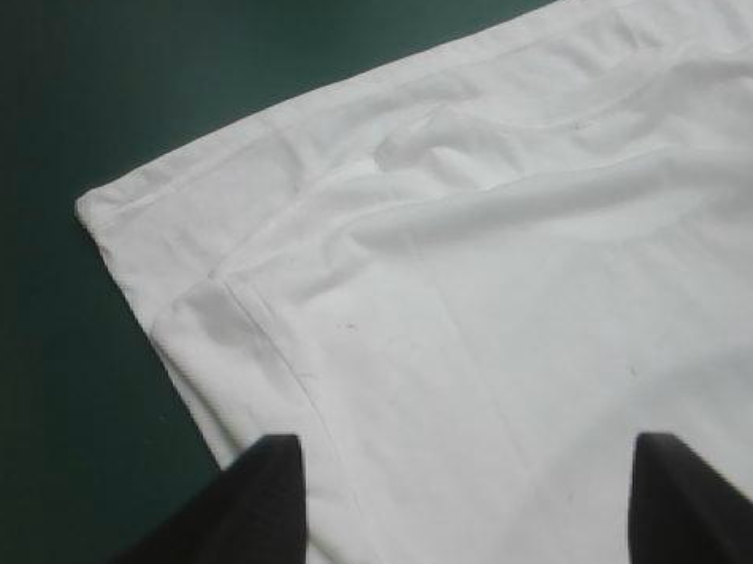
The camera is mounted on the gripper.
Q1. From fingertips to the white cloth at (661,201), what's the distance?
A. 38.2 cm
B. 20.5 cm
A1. A

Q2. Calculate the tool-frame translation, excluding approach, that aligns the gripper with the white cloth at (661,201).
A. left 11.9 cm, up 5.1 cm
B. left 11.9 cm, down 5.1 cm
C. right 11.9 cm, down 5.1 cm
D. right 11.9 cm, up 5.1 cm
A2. C

